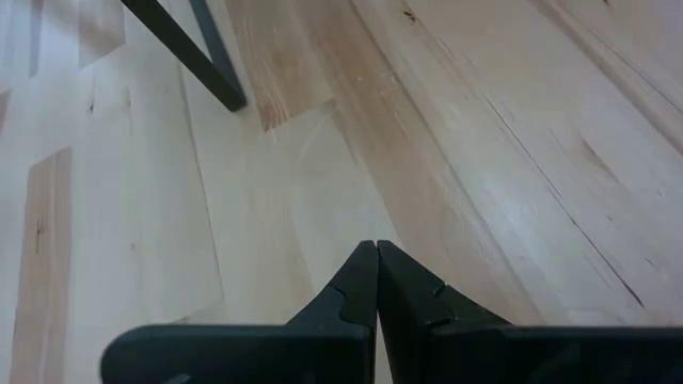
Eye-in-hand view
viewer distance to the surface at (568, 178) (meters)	0.139
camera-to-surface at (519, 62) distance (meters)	0.165
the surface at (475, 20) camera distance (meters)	0.181
